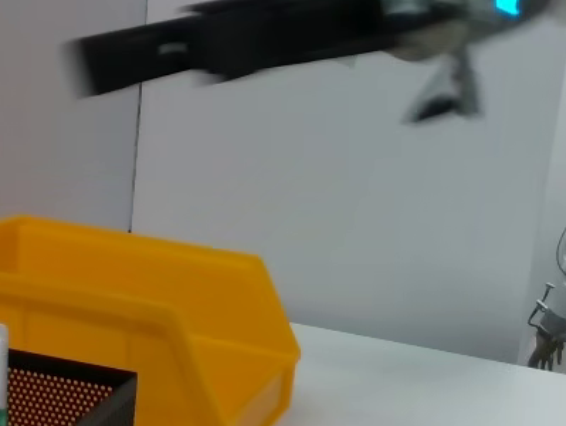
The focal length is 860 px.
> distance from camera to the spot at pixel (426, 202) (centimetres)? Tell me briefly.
The distance from the camera to the spot at pixel (426, 202) is 84.0 centimetres.
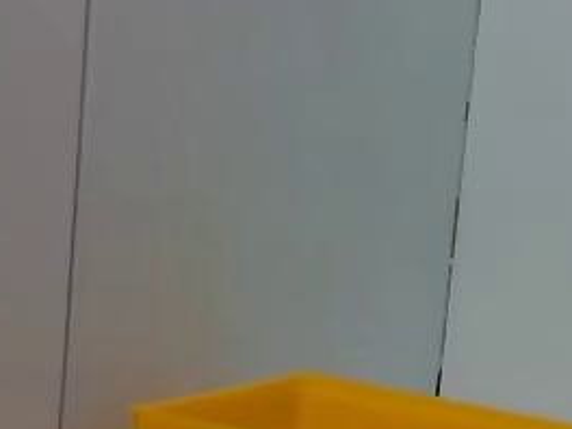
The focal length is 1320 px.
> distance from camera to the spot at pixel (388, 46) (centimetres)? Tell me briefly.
The distance from the camera to the spot at pixel (388, 46) is 82.6 centimetres.
